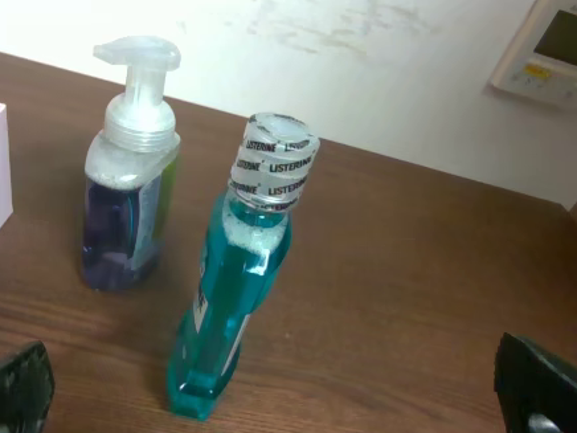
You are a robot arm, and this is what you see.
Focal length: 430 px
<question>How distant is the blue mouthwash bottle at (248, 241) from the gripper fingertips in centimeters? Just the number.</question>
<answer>9.1</answer>
